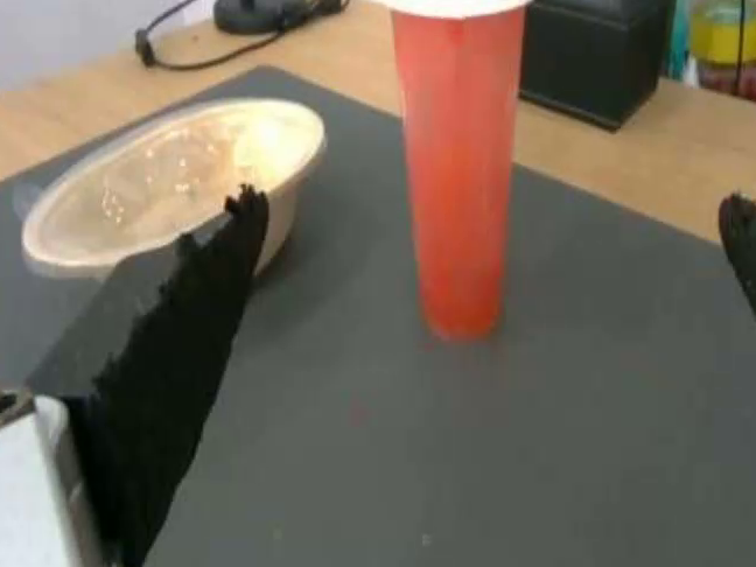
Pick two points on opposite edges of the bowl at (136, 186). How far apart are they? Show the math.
True size ≈ 17.5 cm
Opposite edges: (44, 190), (304, 181)
Size in pixels = √((304 - 44)² + (190 - 181)²) = 260 px
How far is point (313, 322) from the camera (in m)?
0.40
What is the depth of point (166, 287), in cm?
8.8
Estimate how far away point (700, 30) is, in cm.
89.6
